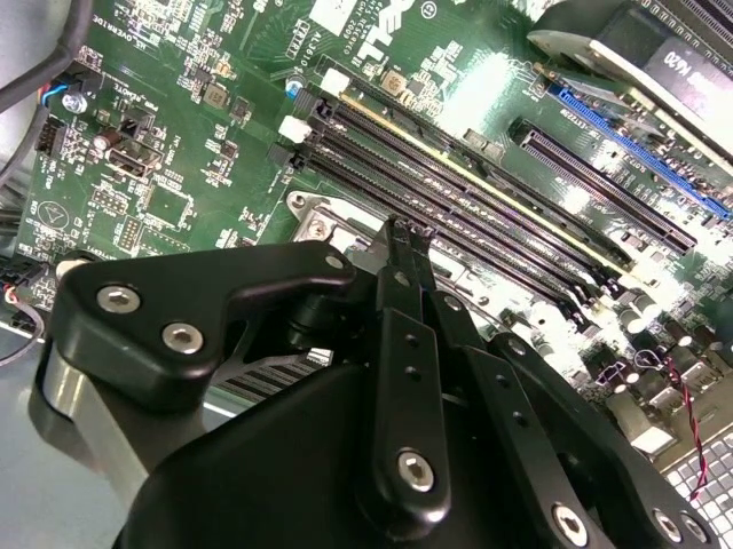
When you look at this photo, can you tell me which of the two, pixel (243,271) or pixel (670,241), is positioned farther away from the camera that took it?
Of pixel (243,271) and pixel (670,241), the one sitting further away is pixel (670,241).

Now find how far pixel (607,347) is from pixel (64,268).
The 3D distance between pixel (64,268) and pixel (607,347) comes to 0.251 m.

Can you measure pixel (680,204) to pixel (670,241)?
The real-world distance between pixel (680,204) and pixel (670,241) is approximately 0.017 m.

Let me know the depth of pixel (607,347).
Pixel (607,347) sits 0.220 m from the camera.

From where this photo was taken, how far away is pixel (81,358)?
The distance from the camera to pixel (81,358) is 0.069 m.

